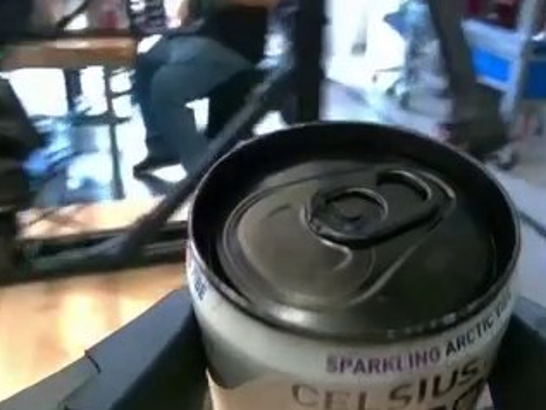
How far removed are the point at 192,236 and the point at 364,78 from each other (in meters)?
4.011

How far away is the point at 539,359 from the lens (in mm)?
81

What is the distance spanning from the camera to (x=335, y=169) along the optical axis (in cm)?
10.4

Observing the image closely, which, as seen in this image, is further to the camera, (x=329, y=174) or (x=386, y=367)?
(x=329, y=174)

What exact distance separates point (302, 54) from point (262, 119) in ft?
0.286

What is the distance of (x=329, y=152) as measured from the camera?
0.108 m

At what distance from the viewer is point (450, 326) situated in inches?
3.02

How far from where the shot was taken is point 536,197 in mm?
2852

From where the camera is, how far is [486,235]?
92mm

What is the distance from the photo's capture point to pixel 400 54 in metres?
3.802

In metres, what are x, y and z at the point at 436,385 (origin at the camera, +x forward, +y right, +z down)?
(0.081, 0.024, 0.027)

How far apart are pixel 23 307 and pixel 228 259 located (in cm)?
59.6

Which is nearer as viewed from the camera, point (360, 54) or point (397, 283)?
point (397, 283)

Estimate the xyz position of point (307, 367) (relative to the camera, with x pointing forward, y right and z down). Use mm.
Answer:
(79, 5, 23)

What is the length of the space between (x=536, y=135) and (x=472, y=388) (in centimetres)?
401.7

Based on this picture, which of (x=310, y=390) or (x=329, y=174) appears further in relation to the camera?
(x=329, y=174)

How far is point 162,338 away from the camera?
81 millimetres

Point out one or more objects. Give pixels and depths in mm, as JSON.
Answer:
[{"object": "silver can", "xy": [347, 341], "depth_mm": 76}]
